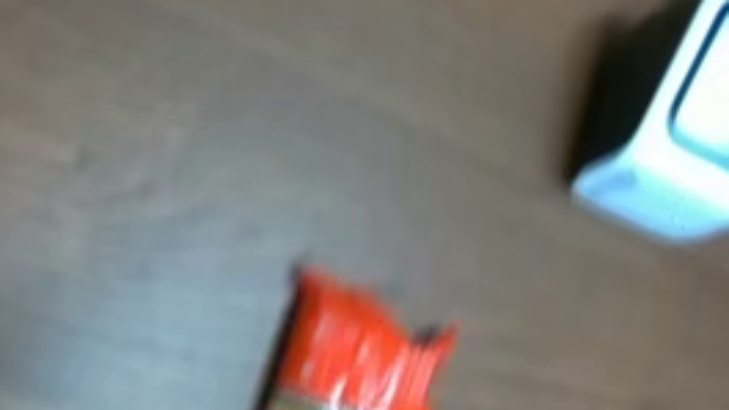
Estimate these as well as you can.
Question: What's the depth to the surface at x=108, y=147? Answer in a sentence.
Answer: The z-distance from the camera to the surface at x=108, y=147 is 43.2 centimeters.

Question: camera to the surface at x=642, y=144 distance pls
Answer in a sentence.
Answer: The surface at x=642, y=144 appears at a camera distance of 50.0 centimeters.

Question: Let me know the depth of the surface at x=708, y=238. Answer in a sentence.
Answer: The camera sees the surface at x=708, y=238 at a depth of 59.3 centimeters.

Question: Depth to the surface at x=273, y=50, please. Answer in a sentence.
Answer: The surface at x=273, y=50 is at a depth of 48.1 centimeters.

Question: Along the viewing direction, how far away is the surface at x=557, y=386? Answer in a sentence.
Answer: The depth of the surface at x=557, y=386 is 52.8 centimeters.

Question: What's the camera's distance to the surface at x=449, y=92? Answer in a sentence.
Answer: The surface at x=449, y=92 has a depth from the camera of 52.6 centimeters.

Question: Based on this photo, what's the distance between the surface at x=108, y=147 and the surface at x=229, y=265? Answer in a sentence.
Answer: The distance separating the surface at x=108, y=147 and the surface at x=229, y=265 is roughly 8.5 centimeters.

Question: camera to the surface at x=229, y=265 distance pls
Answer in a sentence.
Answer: The estimated depth of the surface at x=229, y=265 from the camera is 45.1 centimeters.

